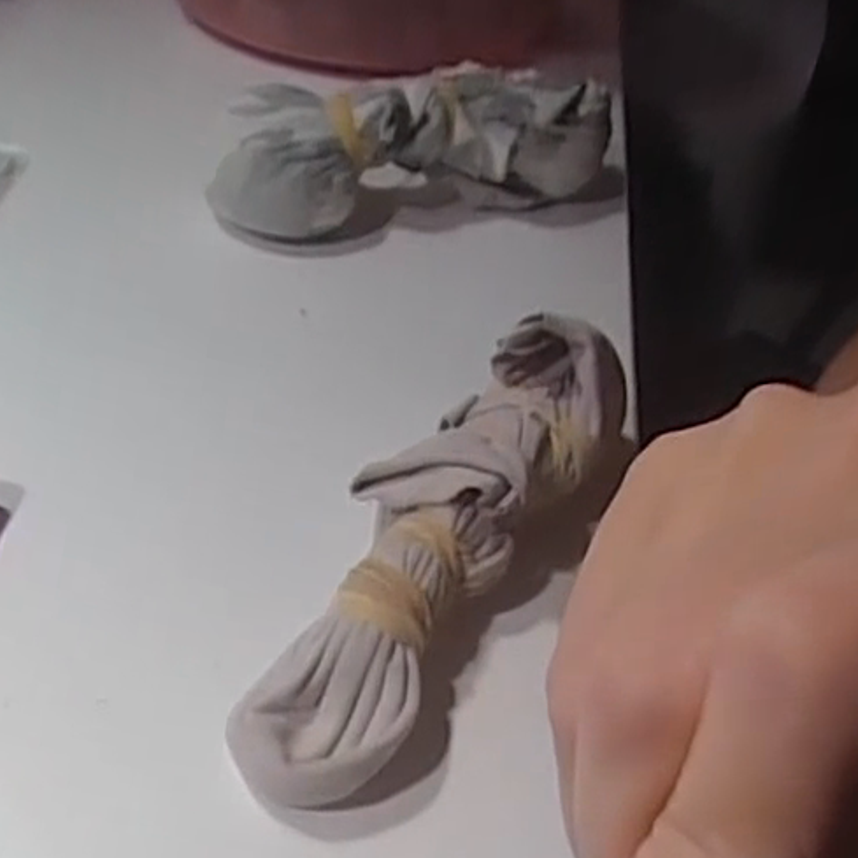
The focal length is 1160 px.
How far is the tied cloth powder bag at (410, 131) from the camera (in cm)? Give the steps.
Edges: (216, 169), (611, 136)
Actual span ≈ 15.6 cm
Span in the image = √((611 − 216)² + (169 − 136)²) = 396 px
Distance = focal length × actual span ÷ span in the image = 1160 × 15.6 ÷ 396 = 45.7 cm
